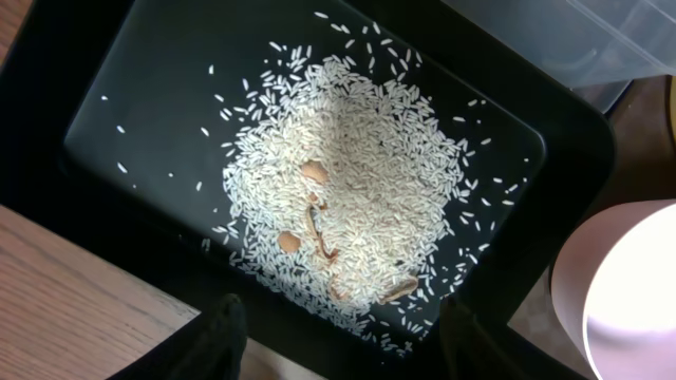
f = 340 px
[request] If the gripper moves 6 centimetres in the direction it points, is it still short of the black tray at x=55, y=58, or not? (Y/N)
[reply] Y
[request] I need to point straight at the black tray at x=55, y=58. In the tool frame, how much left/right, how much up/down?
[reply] Left 140 millimetres and up 57 millimetres
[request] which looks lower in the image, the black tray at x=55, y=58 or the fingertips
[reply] The fingertips
